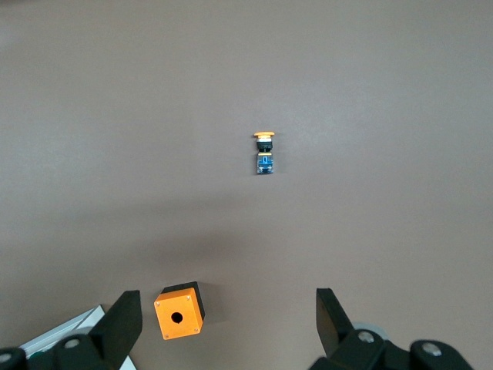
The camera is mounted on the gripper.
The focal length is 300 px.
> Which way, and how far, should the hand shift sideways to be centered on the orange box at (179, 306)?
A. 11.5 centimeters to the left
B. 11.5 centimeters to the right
A
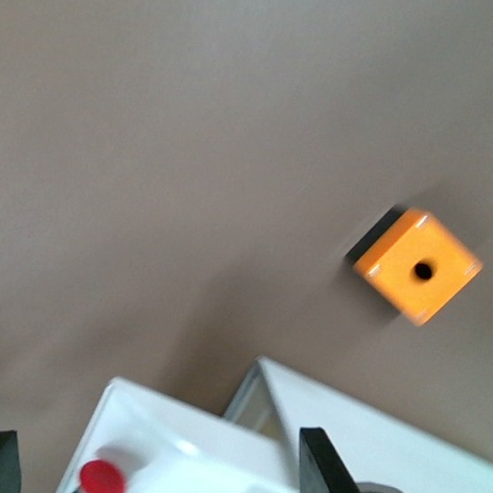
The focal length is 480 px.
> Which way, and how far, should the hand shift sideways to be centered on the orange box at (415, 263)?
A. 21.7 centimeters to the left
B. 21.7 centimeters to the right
B
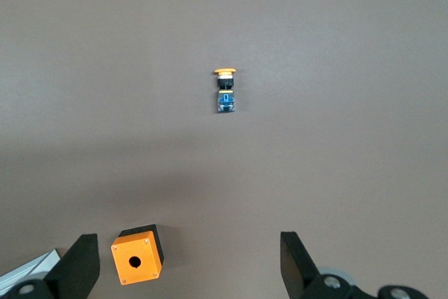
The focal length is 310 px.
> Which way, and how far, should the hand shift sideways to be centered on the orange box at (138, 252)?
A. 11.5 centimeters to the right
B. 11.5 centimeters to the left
B
